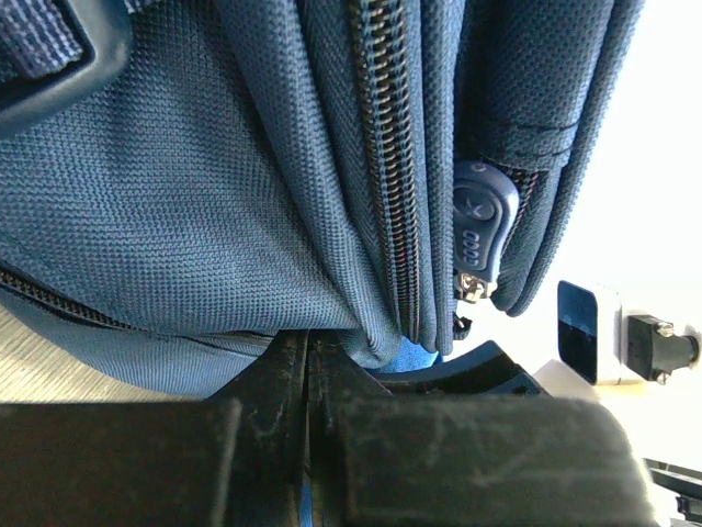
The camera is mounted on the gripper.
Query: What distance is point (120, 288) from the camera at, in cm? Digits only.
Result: 8.5
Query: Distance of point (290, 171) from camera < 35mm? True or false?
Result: false
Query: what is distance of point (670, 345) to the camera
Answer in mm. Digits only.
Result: 196
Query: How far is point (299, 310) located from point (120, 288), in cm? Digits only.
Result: 4.0
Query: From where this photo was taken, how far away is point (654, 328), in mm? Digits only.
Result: 193
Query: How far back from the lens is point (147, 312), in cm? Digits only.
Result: 9.2
